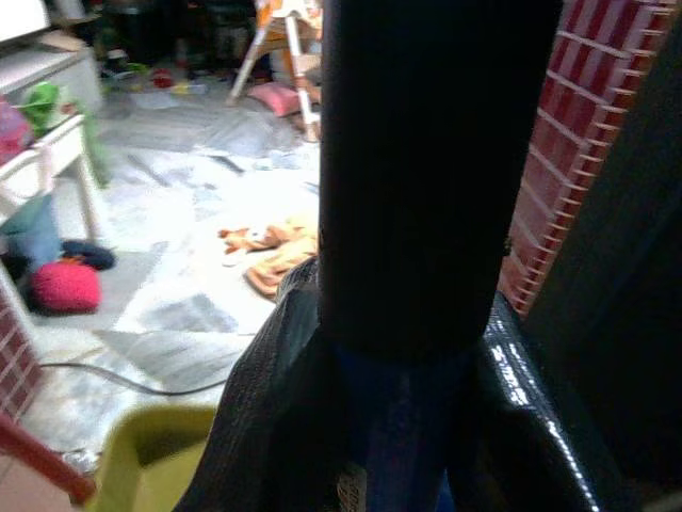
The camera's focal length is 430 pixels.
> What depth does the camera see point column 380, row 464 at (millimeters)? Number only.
69
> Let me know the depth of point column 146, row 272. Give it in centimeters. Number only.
123.0
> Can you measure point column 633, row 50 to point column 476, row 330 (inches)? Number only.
20.4
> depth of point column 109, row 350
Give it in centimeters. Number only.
100.9
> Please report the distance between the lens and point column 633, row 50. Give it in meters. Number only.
0.441
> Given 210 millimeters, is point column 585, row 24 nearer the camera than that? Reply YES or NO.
NO
